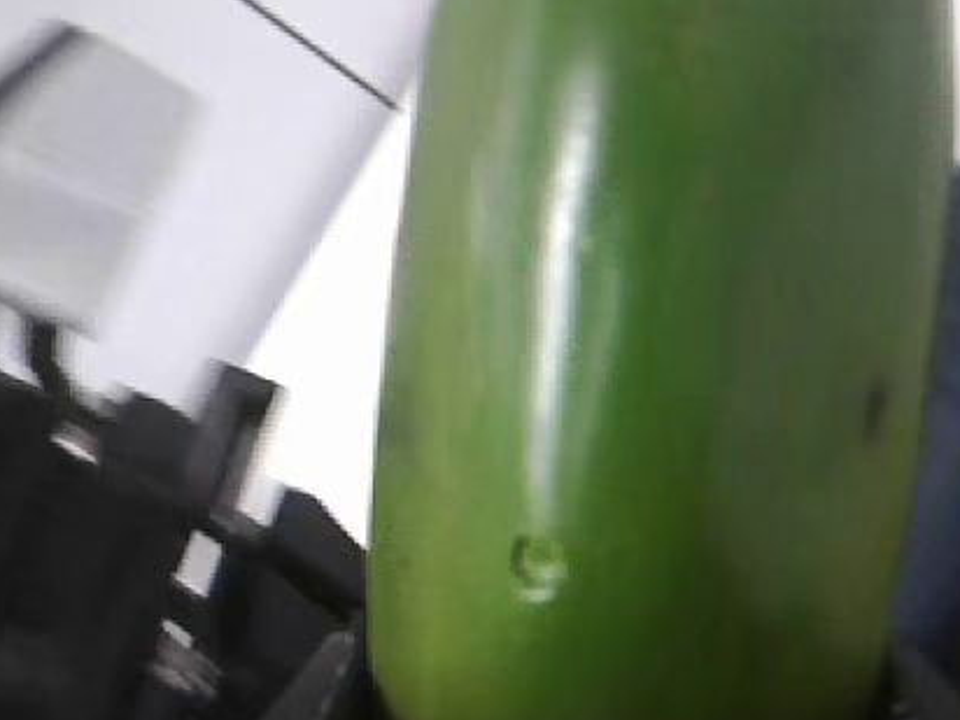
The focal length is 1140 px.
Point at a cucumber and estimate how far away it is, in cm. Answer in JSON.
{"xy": [669, 248], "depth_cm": 7.7}
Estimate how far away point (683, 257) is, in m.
0.08
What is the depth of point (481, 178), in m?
0.08
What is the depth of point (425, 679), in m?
0.09
